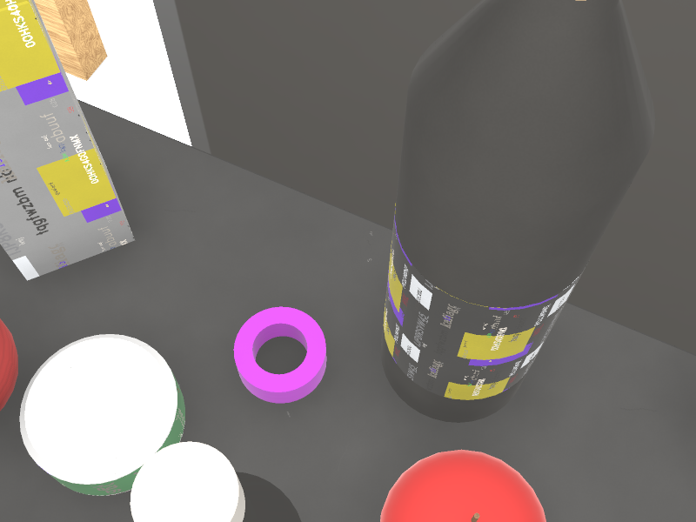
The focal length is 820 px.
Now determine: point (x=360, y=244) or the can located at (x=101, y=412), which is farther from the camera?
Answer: Point (x=360, y=244).
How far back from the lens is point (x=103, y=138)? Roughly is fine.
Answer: 571 millimeters.
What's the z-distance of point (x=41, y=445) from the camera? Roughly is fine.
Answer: 432 millimeters.
